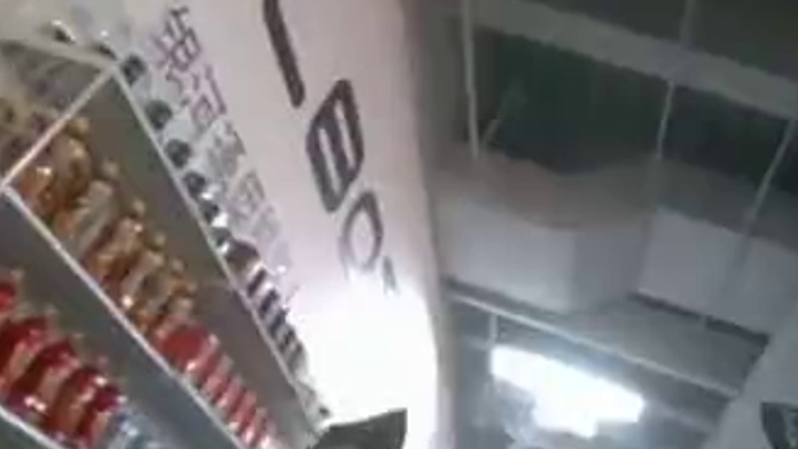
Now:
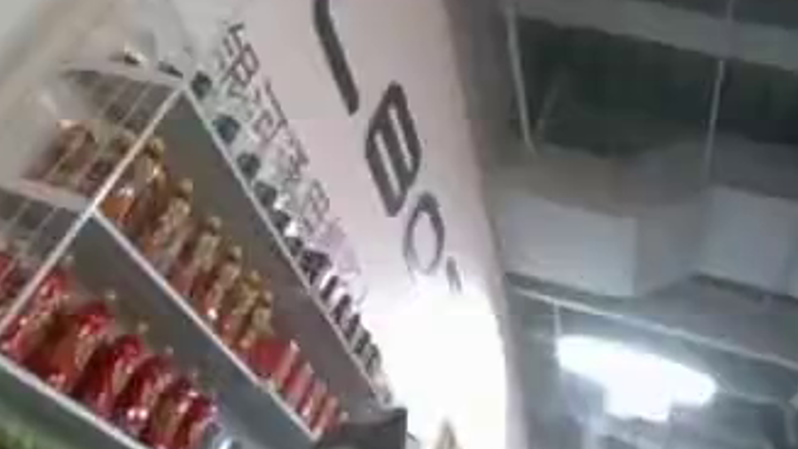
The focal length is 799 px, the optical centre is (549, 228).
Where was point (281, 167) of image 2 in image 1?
[215, 156]
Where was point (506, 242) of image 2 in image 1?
[445, 247]
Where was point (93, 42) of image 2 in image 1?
[22, 14]
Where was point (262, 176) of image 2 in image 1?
[192, 165]
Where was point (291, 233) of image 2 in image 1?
[219, 223]
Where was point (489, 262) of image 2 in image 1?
[427, 265]
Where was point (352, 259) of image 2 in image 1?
[284, 254]
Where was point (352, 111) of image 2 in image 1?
[296, 103]
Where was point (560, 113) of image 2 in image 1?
[510, 122]
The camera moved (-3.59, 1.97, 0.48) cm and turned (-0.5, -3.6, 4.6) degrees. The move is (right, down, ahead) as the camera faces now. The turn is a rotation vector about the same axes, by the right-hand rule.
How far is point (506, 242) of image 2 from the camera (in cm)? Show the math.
Match in image 1: (445, 247)
Lens distortion: small
Without the rotation = (445, 247) rotated by (0.5, 3.6, -4.6) degrees = (497, 246)
Shift in x = 497 - 506 = -9 px, too small to triangulate
Depth ≈ 352.6 cm
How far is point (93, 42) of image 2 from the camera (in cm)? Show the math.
Match in image 1: (22, 14)
Lens distortion: too large to triangulate
Depth ≈ 136.6 cm
